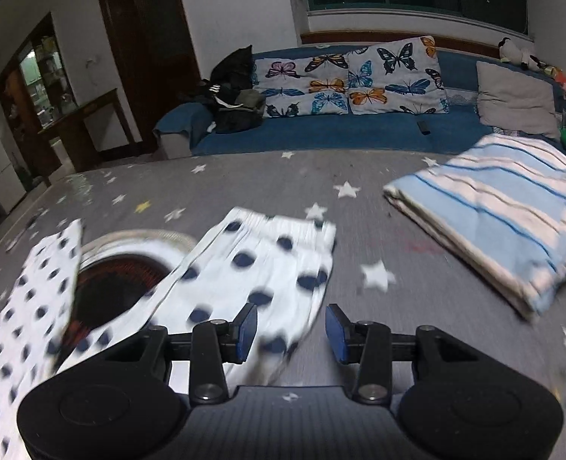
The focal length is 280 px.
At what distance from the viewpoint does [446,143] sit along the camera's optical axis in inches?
40.43

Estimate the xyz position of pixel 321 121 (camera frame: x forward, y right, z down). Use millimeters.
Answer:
(1333, 190, -551)

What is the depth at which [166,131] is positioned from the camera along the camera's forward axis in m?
1.23

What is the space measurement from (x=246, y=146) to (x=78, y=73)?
2.37 m

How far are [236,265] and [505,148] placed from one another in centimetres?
31.2

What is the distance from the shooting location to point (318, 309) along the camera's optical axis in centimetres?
19.5

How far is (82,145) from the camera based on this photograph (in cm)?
232.4

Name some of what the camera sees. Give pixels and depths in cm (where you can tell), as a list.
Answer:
- blue sofa [328,132]: 120.7 cm
- grey pillow [516,98]
- round dark inset [117,283]: 25.4 cm
- polka-dot garment [260,271]: 22.5 cm

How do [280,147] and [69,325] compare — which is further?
[280,147]

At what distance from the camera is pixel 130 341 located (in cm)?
6.8

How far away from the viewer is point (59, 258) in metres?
0.30

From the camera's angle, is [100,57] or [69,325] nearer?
[69,325]

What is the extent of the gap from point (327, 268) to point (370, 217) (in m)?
0.07

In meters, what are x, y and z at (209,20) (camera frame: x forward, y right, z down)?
(1.510, -0.528, -1.481)

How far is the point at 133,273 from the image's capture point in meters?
0.26

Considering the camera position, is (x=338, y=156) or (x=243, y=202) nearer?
(x=243, y=202)

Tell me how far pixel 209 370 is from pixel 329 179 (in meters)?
0.28

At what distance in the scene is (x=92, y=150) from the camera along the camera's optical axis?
2484 millimetres
